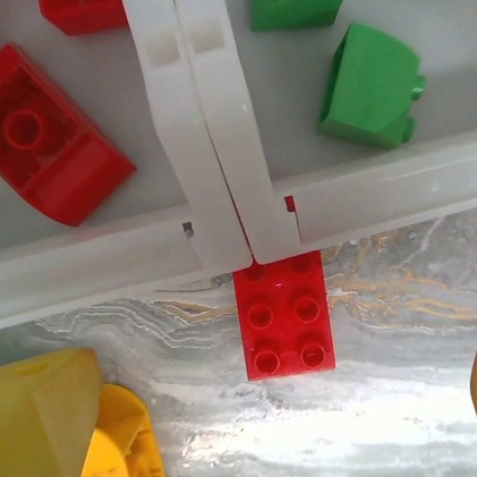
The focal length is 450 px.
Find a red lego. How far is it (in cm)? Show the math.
Position in the image: (283, 318)
Edges: (239, 322), (328, 309)
Size in the image = √((328 - 239)² + (322 - 309)²) = 90 px
Real size ≈ 3.1 cm
Distance from the camera = focal length × real size / size in the image = 450 × 3.1 / 90 = 15.5 cm
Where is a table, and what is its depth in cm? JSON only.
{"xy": [453, 307], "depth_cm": 17.6}
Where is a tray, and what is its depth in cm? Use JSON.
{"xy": [442, 177], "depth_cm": 13.1}
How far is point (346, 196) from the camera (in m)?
0.13
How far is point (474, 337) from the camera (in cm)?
17.6
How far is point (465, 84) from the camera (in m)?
0.17
